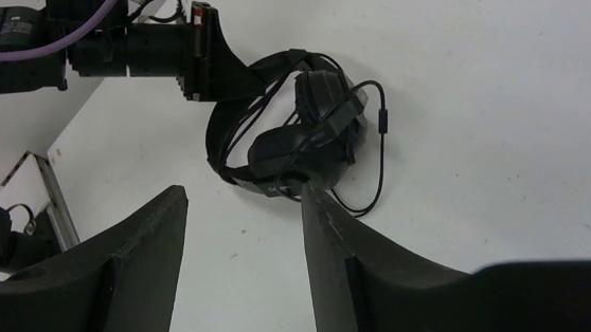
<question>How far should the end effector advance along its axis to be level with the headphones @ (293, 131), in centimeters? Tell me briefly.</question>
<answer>15.5 cm in the pointing direction.</answer>
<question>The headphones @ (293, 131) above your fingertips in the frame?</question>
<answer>Yes.</answer>
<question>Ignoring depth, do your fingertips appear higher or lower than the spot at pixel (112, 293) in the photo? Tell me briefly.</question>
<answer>In the photo, the fingertips appear higher than the spot at pixel (112, 293).</answer>
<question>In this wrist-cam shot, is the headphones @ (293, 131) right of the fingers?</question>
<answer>Yes</answer>
